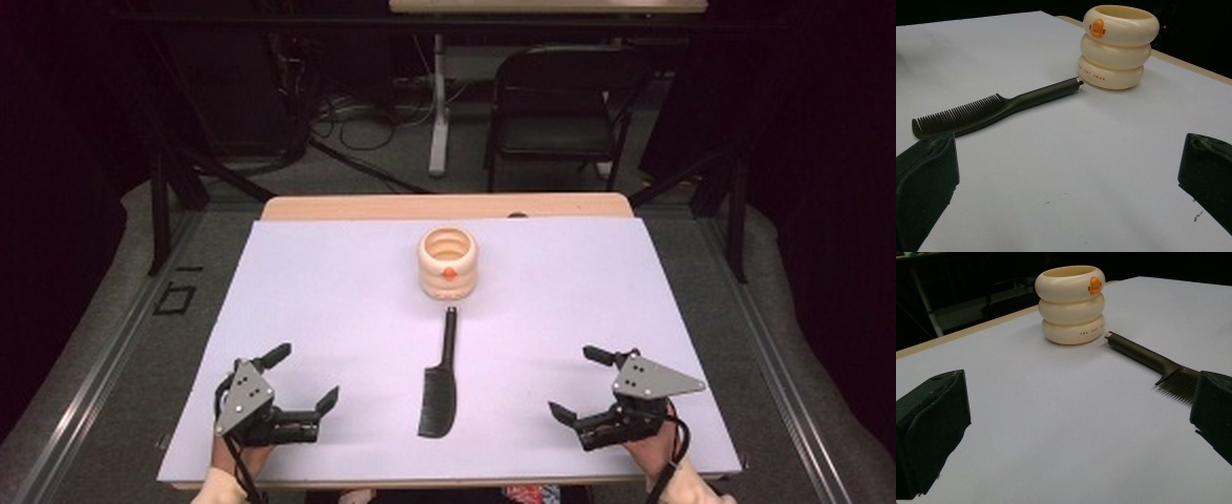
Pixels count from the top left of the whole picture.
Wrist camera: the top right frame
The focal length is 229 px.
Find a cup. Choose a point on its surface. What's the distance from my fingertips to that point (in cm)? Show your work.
Where the fingertips would meet: pixel (1067, 139), depth ≈ 11.2 cm
Cup: pixel (1118, 46), depth ≈ 29.8 cm
Ahead = object depth - fingertip depth = 29.8 - 11.2 = 18.6 cm
Right of the fingertips ≈ 8.2 cm
Down from the fingertips ≈ -11.0 cm
Distance = √(ahead² + right² + down²) = √(18.6² + 8.2² + (-11.0)²) = 23.1 cm
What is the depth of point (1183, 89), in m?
0.360
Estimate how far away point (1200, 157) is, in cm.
7.7
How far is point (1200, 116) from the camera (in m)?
0.304
